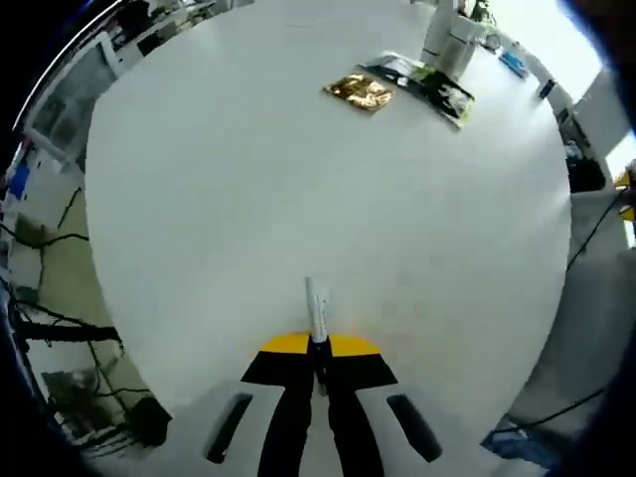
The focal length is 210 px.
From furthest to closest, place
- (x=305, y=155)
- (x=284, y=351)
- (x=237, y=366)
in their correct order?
(x=305, y=155), (x=237, y=366), (x=284, y=351)

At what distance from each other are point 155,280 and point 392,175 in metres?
0.224

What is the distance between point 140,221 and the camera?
0.150m

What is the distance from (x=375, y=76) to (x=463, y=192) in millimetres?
174

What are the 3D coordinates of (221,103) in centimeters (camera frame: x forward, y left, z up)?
(18.6, 11.6, 15.4)

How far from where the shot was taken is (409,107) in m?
0.190

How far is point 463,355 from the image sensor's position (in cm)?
13.4

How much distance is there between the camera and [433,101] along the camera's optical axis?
0.626ft

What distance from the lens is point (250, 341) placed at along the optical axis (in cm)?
13.2

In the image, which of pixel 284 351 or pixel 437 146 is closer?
pixel 284 351

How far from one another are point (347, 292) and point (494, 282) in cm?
14.9

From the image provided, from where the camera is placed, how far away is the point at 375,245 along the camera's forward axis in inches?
6.04

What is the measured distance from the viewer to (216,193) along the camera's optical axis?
159mm

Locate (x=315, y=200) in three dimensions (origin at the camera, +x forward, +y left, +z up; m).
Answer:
(0.159, 0.005, 0.029)

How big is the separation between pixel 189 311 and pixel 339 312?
116 millimetres

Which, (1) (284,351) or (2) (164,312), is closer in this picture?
(1) (284,351)

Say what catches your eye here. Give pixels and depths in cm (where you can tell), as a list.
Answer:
- floor (55,298)
- gold sachet (360,91): 18.7 cm
- dark green packet (429,83): 20.0 cm
- white table (248,219): 15.4 cm
- slim white tube (318,310)

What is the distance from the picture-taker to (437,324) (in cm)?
14.1
